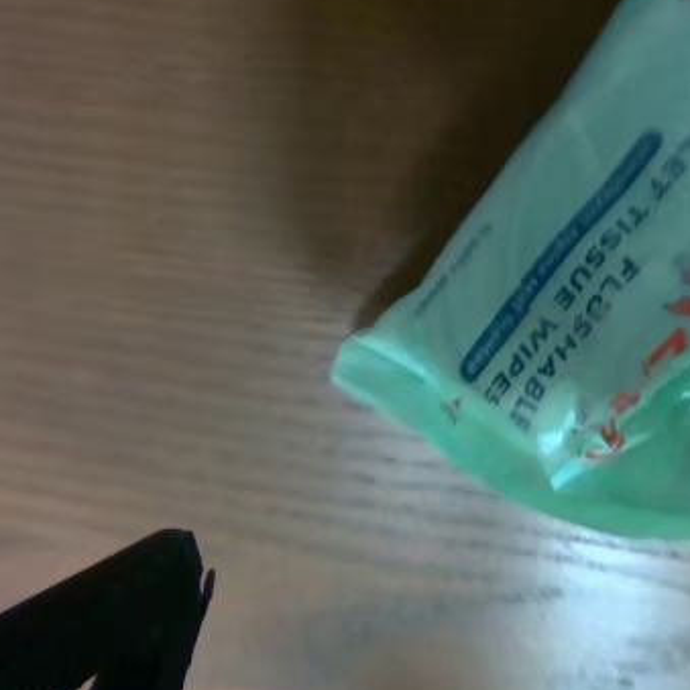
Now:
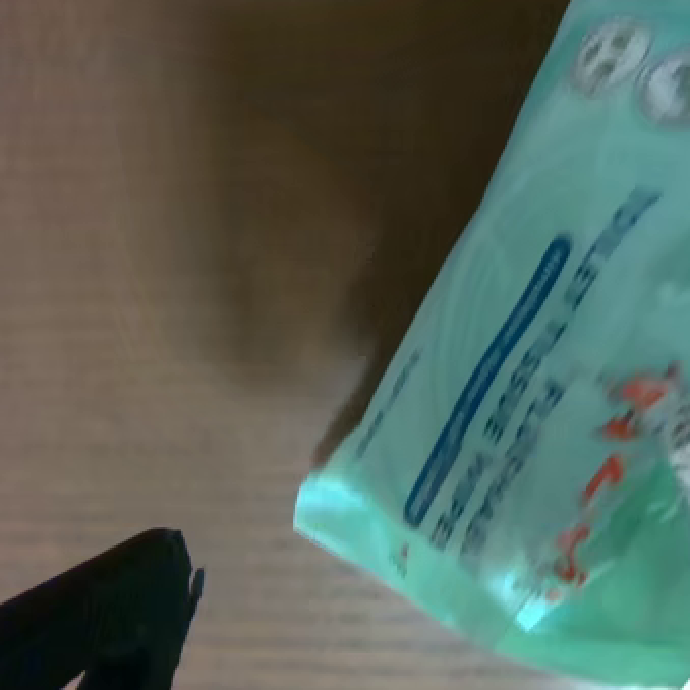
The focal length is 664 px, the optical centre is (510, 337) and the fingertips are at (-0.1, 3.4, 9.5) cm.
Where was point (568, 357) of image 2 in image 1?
[646, 240]
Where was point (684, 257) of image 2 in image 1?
out of view
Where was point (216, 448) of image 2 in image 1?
[260, 300]
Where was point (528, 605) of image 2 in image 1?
[568, 462]
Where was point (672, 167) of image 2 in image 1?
out of view
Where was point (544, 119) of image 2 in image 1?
[648, 18]
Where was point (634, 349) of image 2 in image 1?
out of view
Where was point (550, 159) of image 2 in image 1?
[650, 58]
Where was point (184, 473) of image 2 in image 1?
[224, 320]
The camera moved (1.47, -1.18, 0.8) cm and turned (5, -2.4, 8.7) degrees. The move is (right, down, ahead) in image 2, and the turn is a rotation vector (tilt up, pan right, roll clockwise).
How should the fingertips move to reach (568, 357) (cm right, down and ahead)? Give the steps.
In image 1: (646, 240)
Lens distortion: small
Without the rotation = (646, 240) rotated by (-5, 2.4, -8.7) degrees = (662, 276)
Disparity in x = 662 - 568 = 94 px
Pixels from centre = 662 - 510 = 152 px
Depth = (focal length * move right - pixels from centre * move ahead) / disparity = (664 * 1.47 - 152 * 0.8) / 94 = (976.08 - 121.6) / 94 = 854.48 / 94 = 9.1 cm
Right of the camera = (x - centre x) * depth / focal length = (568 - 510) * 9.1 / 664 = 0.8 cm
Down from the camera = (y - centre y) * depth / focal length = (357 - 337) * 9.1 / 664 = 0.3 cm
From the fingertips = (right, down, depth) - fingertips = (0.8, 0.3, 9.1) - (-0.1, 3.4, 9.5) = (0.9, -3.1, -0.4) cm
Between the fingers? no
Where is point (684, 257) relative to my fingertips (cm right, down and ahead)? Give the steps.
In image 1: out of view, so can't triangulate
Depth by eye: about 8.7 cm
Right of the camera = (x - centre x) * depth / focal length = (684 - 510) * 8.7 / 664 = 2.3 cm
Down from the camera = (y - centre y) * depth / focal length = (257 - 337) * 8.7 / 664 = -1.0 cm
From the fingertips = (right, down, depth) - fingertips = (2.3, -1.0, 8.7) - (-0.1, 3.4, 9.5) = (2.4, -4.4, -0.8) cm
Between the fingers? no
